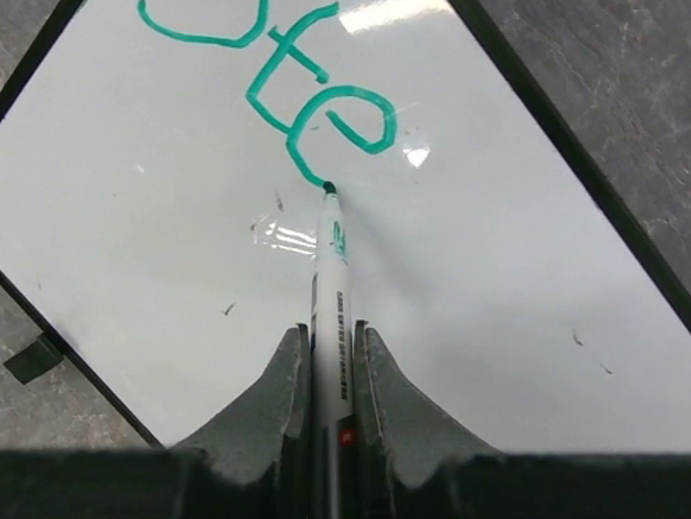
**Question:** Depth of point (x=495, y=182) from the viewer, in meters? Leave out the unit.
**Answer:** 0.168

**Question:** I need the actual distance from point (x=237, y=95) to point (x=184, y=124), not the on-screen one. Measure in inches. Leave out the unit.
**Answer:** 0.9

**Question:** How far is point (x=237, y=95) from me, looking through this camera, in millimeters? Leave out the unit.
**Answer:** 181

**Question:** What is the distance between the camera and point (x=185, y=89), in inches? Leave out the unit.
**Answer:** 7.3

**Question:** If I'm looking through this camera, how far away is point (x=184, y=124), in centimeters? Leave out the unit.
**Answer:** 19.1

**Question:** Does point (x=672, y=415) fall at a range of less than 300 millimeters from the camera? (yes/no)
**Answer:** Yes.

